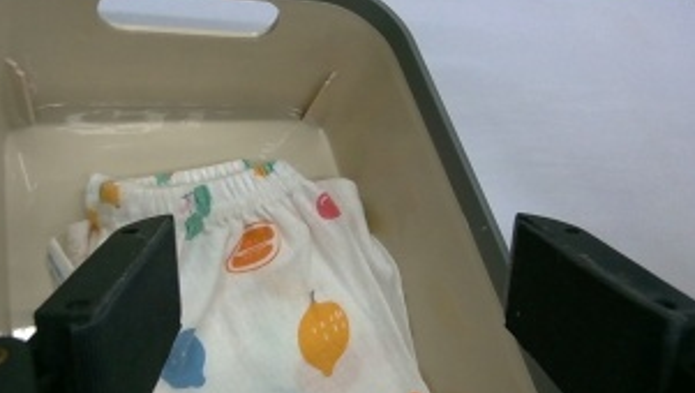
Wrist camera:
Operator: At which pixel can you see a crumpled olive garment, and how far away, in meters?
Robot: not in frame
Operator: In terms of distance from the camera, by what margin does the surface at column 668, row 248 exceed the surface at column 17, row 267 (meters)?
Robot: 0.21 m
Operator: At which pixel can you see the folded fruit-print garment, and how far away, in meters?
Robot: column 278, row 327, 0.23 m
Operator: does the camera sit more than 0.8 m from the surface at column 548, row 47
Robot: no
